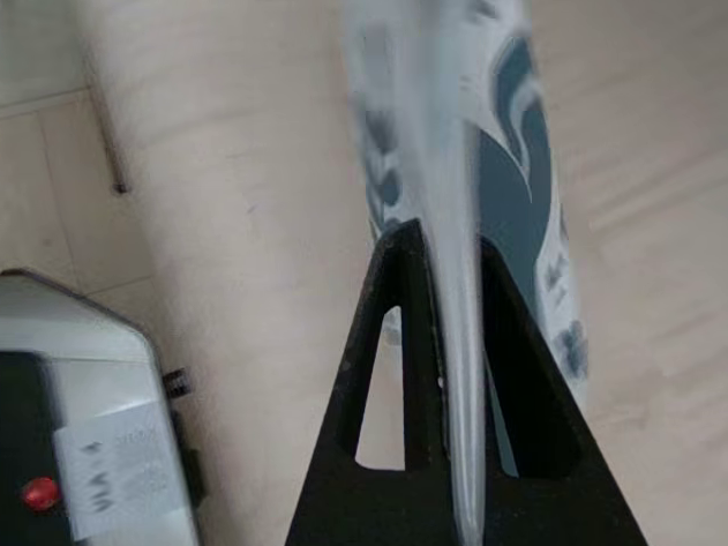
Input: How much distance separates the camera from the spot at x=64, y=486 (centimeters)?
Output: Around 68.0 cm.
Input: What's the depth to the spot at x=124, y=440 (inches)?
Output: Around 27.6 in.
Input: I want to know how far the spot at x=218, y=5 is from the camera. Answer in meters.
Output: Around 0.245 m.
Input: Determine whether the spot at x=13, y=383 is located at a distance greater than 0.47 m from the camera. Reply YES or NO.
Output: YES.
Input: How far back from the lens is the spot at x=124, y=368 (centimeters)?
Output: Around 72.7 cm.
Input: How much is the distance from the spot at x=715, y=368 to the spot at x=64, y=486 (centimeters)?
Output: Around 62.4 cm.
